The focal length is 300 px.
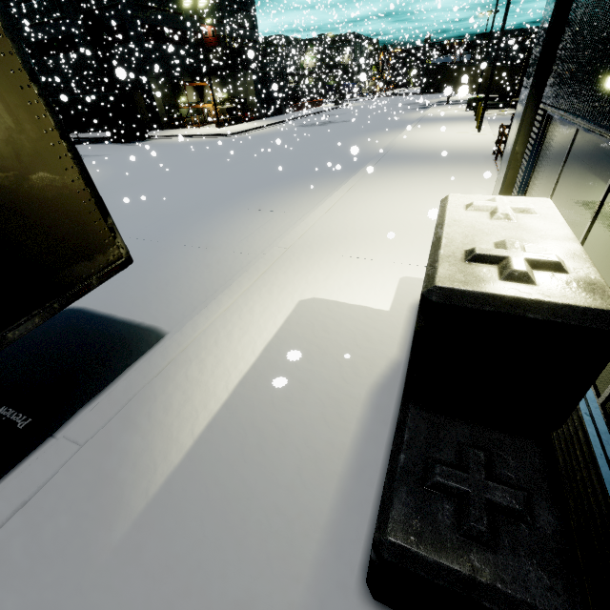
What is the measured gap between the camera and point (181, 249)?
7969mm

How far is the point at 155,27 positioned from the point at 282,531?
46.1m

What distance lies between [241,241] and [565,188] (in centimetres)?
656

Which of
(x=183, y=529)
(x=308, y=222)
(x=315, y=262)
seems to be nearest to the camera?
(x=183, y=529)

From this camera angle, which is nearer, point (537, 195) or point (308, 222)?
point (537, 195)

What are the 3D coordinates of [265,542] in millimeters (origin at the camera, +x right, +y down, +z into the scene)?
(-316, 1902, 2439)

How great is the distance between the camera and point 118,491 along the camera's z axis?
284 centimetres

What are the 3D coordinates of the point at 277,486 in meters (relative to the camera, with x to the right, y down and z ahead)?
(-0.25, 1.65, 2.78)

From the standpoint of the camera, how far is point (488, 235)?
2273 mm

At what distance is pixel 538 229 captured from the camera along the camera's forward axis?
2311 millimetres

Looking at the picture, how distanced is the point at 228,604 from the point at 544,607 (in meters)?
1.96

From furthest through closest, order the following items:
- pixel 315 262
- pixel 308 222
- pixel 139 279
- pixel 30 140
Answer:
pixel 308 222 → pixel 139 279 → pixel 315 262 → pixel 30 140

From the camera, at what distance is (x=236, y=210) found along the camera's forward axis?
406 inches

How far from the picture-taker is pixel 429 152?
576 inches

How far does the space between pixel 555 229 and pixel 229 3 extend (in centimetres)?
5730

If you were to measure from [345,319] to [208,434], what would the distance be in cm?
248

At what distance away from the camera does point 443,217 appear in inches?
105

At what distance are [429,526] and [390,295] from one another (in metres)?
3.80

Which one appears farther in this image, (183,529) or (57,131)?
(57,131)

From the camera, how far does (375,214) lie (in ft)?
27.3

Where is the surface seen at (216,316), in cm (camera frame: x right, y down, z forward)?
(-143, 19, 494)

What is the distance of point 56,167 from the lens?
3197 mm

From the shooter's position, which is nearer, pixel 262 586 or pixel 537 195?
pixel 262 586
